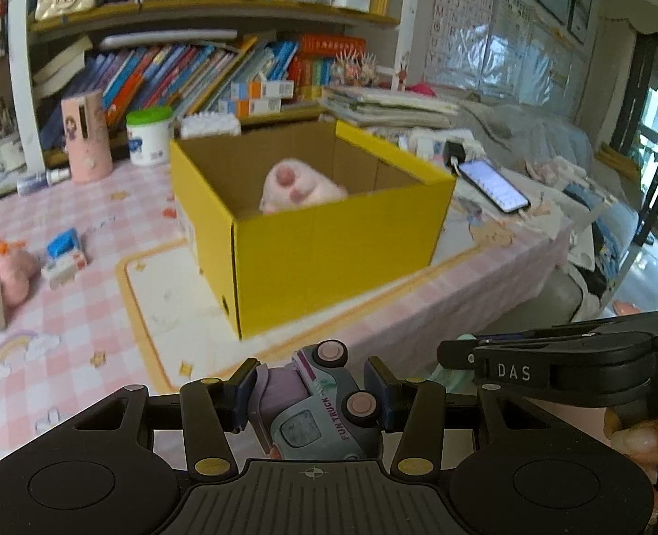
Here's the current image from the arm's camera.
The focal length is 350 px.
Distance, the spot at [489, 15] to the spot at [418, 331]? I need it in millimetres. The distance is about 1801 mm.
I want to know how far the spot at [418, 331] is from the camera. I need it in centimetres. 37.0 cm, roughly.
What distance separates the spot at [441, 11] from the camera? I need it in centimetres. Depth: 114.1 cm.
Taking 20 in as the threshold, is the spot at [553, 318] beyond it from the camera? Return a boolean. true
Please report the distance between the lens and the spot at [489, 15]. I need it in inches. I'd say 50.7 in.
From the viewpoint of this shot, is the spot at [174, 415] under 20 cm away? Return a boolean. true
